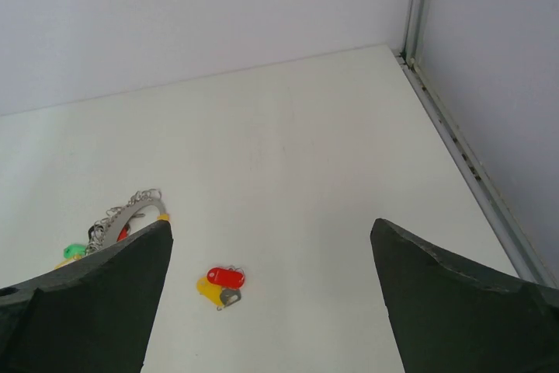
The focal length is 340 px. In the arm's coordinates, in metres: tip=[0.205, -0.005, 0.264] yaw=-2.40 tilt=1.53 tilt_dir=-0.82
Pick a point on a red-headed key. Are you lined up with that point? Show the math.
Red-headed key: at (224, 277)
Going straight down, the gripper lands at: (311, 347)
Gap right in the picture ≈ -0.103 m
Gap up in the picture ≈ 0.083 m
Picture right, in the arm's axes = (cos(yaw), sin(yaw)) = (cos(-2.40), sin(-2.40)) = (-0.737, -0.675)
Picture up, in the arm's axes = (-sin(yaw), cos(yaw)) = (0.675, -0.737)
Move = gap right * picture right + gap up * picture up = -0.103 * (-0.737, -0.675) + 0.083 * (0.675, -0.737) = (0.132, 0.008) m
New position = tip + move = (0.205, -0.005) + (0.132, 0.008) = (0.337, 0.003) m
Distance to move = sqrt(0.132^2 + 0.008^2) = 0.132 m
Lined up (within 0.02 m)? 0.132 >= 0.02, so no
